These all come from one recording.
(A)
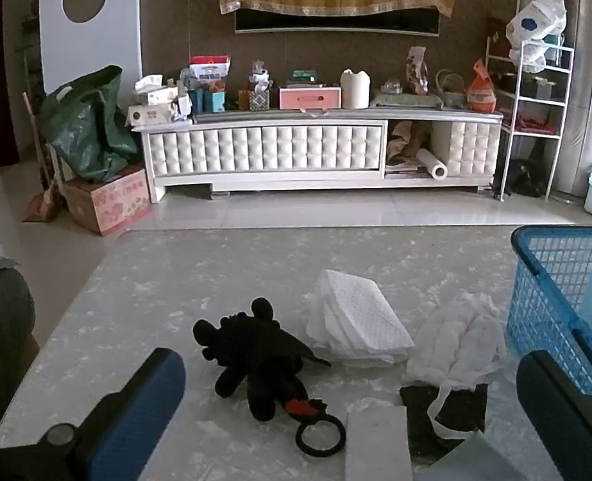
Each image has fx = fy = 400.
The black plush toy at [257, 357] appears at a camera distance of 36.1 centimetres.
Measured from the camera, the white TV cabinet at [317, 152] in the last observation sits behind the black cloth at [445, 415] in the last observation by 141.2 centimetres.
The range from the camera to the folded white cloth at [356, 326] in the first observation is 41.0 centimetres.
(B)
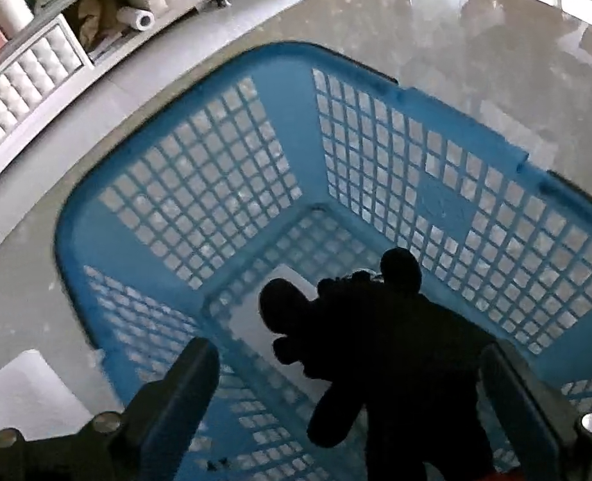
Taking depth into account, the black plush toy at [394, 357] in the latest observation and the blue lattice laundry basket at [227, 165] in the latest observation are 15.2 centimetres apart.
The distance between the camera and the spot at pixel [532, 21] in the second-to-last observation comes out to 134.9 centimetres.
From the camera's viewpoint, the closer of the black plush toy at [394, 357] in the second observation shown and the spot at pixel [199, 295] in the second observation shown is the black plush toy at [394, 357] in the second observation shown.
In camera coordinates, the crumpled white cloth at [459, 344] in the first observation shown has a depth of 39.9 centimetres.
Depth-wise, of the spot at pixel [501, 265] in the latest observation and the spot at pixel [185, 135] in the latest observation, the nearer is the spot at pixel [501, 265] in the latest observation.
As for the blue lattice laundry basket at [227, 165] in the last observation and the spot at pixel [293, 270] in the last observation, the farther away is the spot at pixel [293, 270] in the last observation.
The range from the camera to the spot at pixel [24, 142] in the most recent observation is 122.6 centimetres.
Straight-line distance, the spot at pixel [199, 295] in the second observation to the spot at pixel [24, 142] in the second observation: 143.6 centimetres.
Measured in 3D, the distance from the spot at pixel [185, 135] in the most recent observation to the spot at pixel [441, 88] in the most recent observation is 25.2 centimetres.
